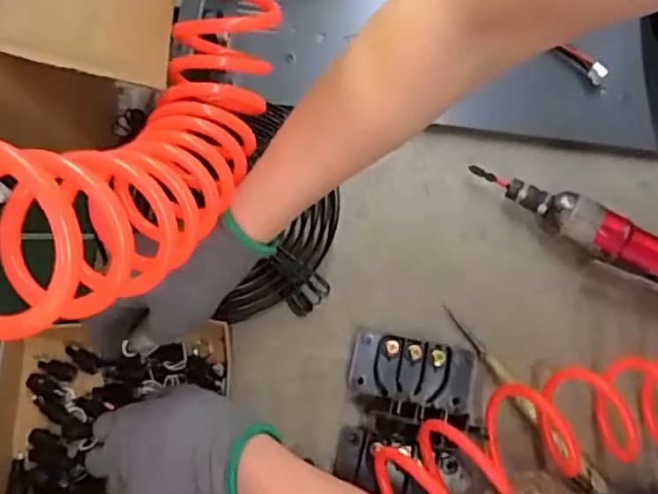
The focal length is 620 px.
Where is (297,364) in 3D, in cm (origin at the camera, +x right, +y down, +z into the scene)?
(-2.6, 9.8, 51.7)

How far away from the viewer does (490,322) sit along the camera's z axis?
0.524m

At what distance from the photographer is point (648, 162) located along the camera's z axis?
563 millimetres

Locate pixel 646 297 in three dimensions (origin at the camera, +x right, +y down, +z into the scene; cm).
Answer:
(27.0, 4.3, 53.1)

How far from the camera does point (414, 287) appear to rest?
1.749ft

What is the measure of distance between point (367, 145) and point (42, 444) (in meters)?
0.341

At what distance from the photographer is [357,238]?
55.0cm

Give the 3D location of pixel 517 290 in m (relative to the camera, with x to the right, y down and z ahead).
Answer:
(0.161, 0.037, 0.534)

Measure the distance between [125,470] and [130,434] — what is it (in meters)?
0.022

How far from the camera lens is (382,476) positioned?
0.438 meters

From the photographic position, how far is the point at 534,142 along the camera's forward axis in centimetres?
56.8

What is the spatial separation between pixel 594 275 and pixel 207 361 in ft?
1.104

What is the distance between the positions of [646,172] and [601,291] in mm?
122

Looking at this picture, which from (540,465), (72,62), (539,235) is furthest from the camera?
(539,235)

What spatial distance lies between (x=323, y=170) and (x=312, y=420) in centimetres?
21.9

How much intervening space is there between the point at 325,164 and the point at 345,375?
0.206 metres

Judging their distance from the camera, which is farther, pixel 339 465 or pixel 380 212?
pixel 380 212

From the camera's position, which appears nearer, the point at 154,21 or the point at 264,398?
the point at 154,21

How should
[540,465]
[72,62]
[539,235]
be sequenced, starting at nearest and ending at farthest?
[72,62]
[540,465]
[539,235]

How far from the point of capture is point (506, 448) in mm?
497

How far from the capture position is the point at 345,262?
54.2 cm

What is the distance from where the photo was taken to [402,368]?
1.621ft
